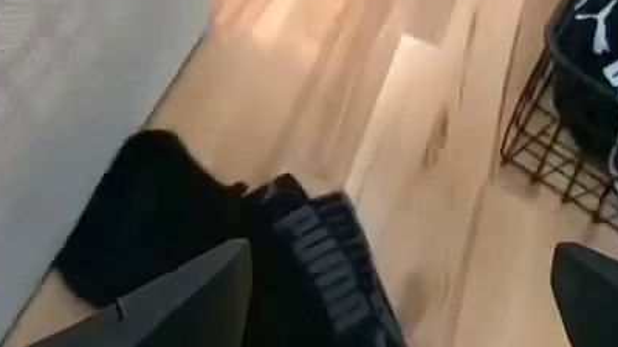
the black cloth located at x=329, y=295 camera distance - 28.8 centimeters
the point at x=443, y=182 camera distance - 34.9 centimeters
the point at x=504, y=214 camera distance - 34.2 centimeters
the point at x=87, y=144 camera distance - 26.3 centimeters
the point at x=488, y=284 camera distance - 32.0 centimeters
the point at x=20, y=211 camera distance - 22.6 centimeters
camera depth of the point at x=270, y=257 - 29.4 centimeters
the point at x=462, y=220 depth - 33.7 centimeters
